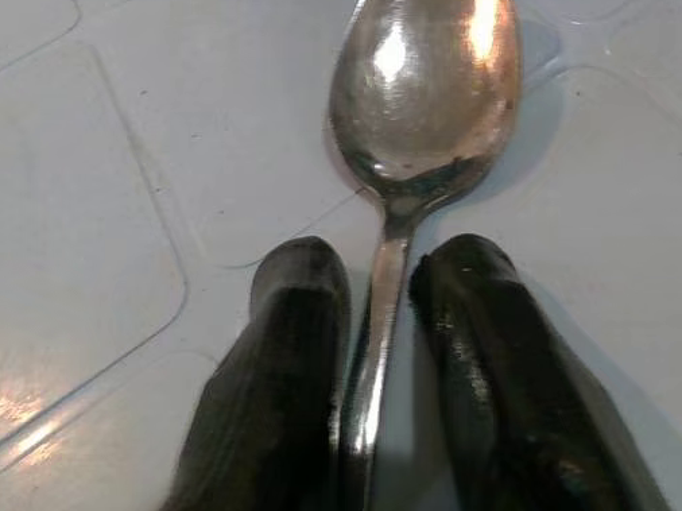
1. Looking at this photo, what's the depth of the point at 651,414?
Around 9 cm
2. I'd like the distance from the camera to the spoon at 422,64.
Around 11 cm
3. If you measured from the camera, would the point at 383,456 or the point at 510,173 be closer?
The point at 383,456
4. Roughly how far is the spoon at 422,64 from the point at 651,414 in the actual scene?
Around 8 cm
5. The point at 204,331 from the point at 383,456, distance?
Around 4 cm
